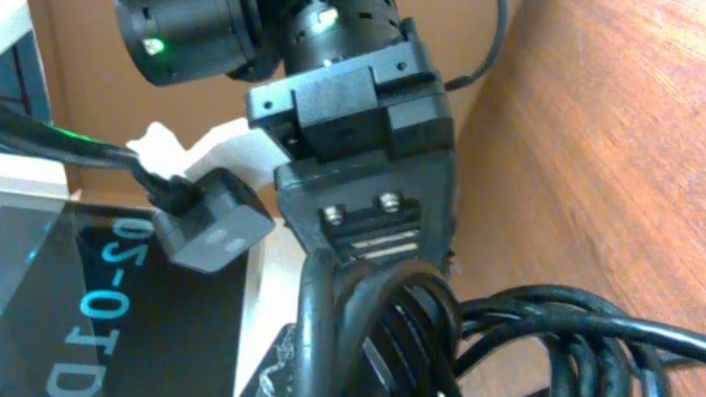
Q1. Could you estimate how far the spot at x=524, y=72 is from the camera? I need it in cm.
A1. 76.8

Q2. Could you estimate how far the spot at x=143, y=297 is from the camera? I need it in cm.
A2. 87.8

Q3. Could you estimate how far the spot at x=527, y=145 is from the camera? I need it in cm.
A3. 73.5

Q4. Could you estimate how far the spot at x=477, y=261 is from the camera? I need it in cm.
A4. 83.8

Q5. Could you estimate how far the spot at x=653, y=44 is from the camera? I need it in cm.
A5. 52.5

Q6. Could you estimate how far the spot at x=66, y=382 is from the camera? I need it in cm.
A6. 73.3

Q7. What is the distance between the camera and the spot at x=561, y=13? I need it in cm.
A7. 69.3

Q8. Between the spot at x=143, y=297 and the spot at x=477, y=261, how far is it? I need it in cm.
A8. 64.2

